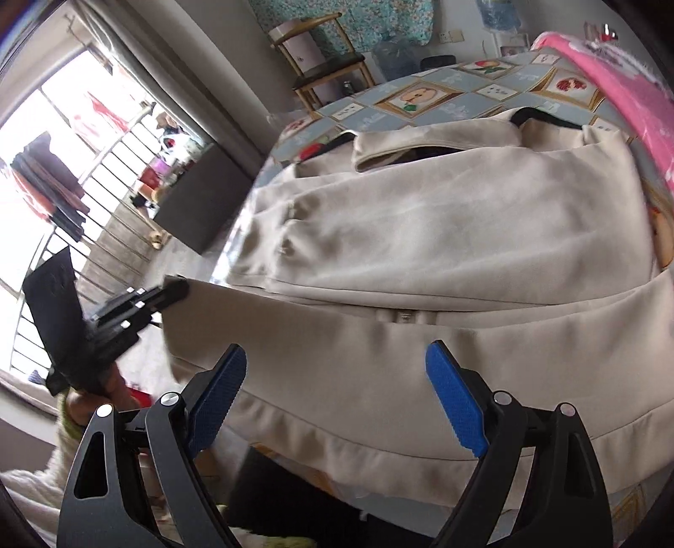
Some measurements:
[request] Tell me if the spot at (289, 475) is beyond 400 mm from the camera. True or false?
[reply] false
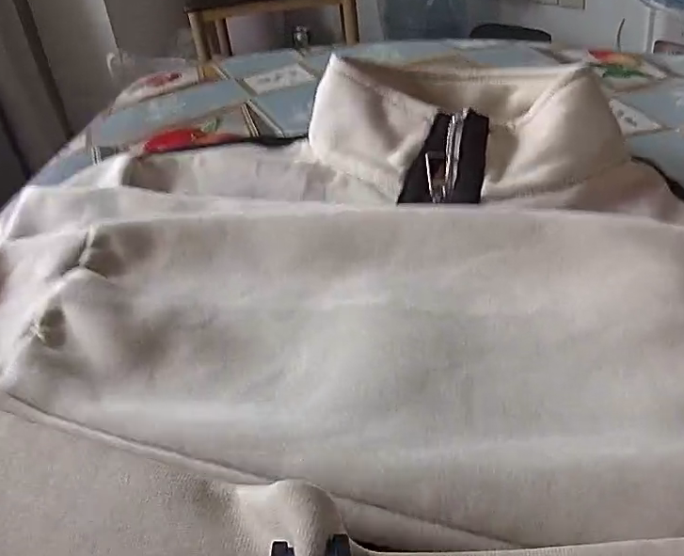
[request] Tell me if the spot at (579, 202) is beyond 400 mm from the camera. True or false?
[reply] false
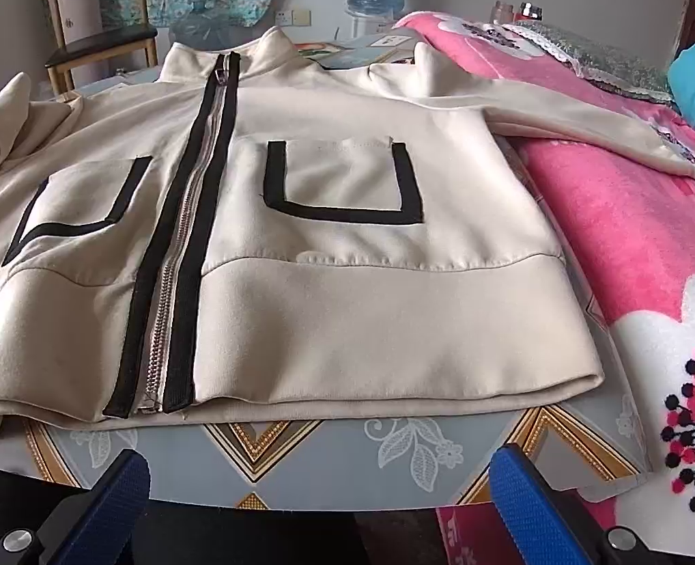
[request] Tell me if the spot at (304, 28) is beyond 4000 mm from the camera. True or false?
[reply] false
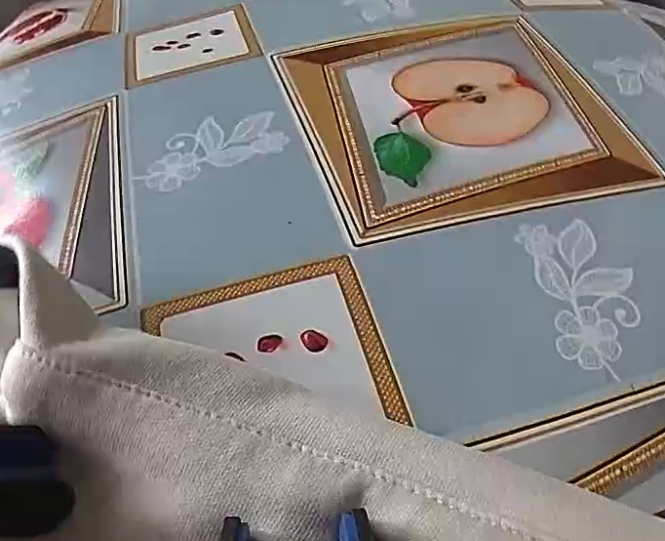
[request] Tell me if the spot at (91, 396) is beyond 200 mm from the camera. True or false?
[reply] false
